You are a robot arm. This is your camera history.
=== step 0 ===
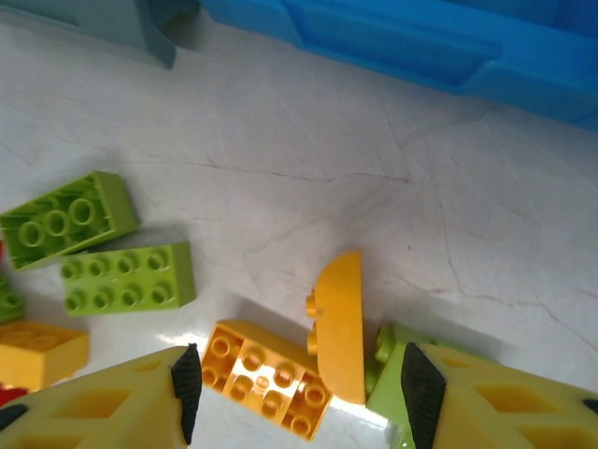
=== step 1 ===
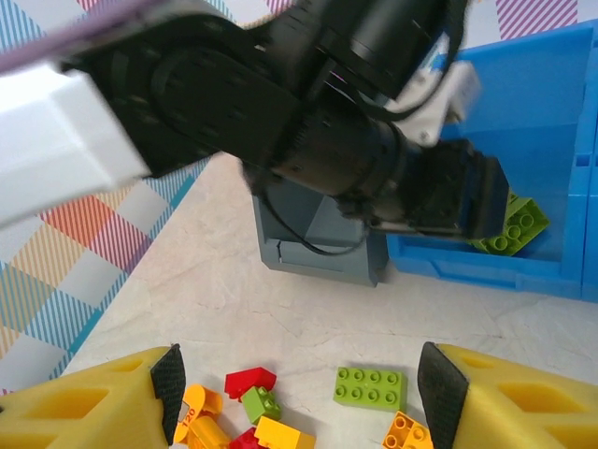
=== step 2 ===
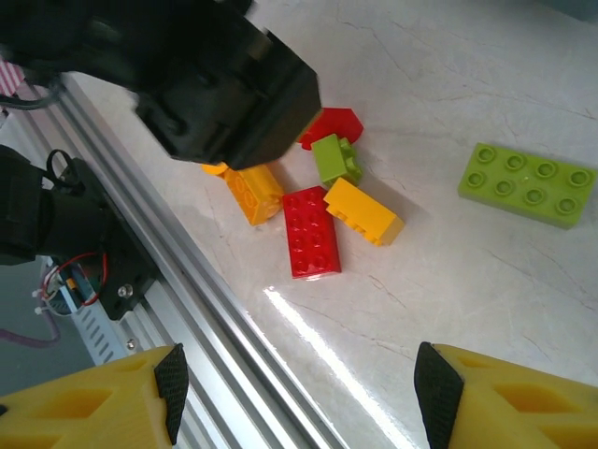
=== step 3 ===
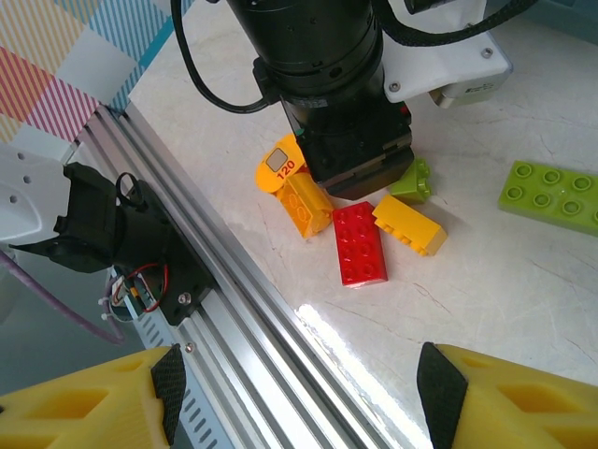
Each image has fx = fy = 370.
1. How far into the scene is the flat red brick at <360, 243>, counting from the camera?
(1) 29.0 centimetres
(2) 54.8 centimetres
(1)
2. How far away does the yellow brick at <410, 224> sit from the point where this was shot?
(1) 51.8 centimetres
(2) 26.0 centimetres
(2)
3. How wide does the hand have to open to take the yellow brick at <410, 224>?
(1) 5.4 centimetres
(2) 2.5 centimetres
(2)
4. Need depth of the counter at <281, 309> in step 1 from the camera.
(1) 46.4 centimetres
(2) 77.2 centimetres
(1)
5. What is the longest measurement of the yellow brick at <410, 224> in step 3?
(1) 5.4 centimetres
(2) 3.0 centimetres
(1)
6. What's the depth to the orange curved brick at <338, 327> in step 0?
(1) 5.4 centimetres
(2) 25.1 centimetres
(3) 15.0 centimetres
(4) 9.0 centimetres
(3)
